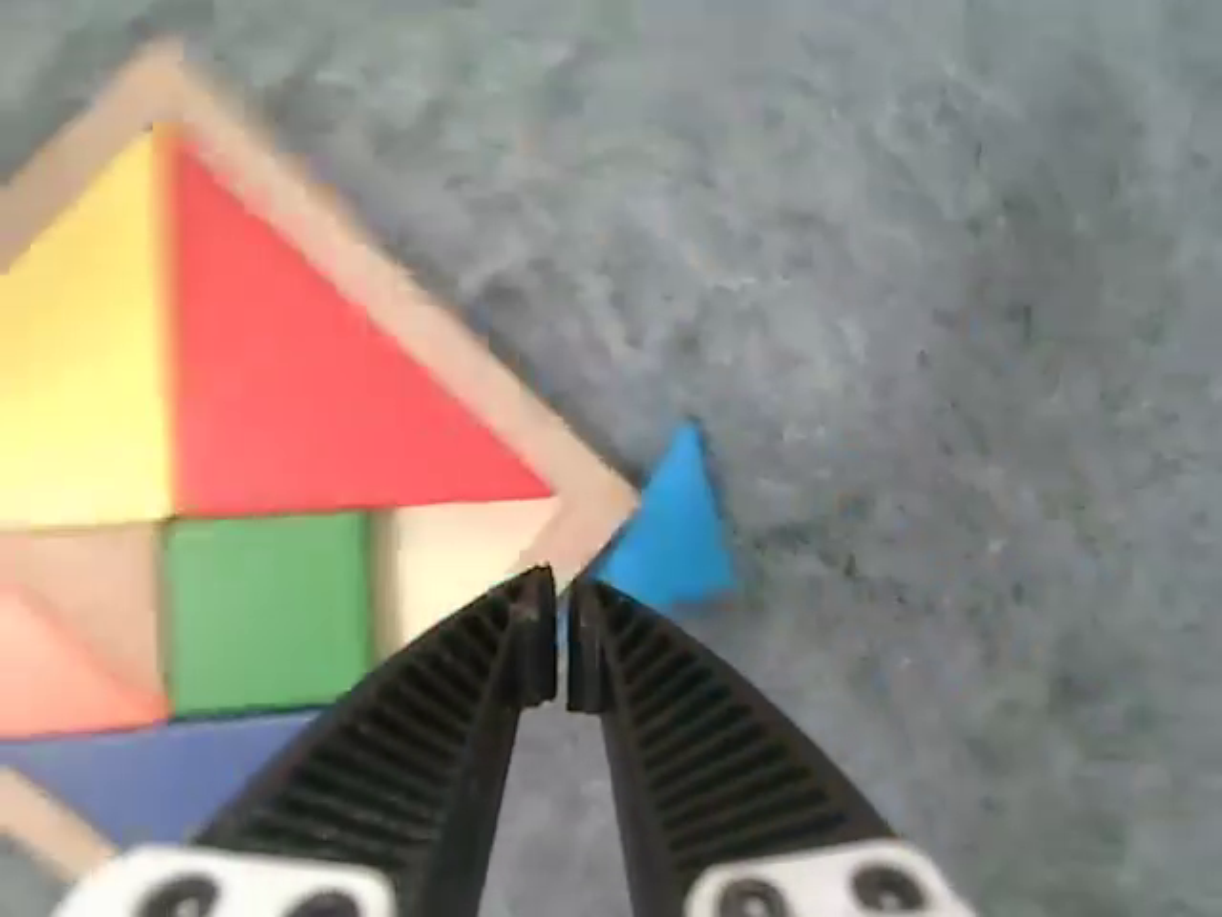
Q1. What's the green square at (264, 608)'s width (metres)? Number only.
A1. 0.036

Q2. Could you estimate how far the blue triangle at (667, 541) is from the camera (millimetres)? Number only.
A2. 172

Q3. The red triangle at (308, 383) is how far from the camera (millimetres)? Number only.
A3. 158

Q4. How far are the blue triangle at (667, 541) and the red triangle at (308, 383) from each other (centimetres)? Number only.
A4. 7.4

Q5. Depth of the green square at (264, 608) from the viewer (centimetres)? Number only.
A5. 15.8

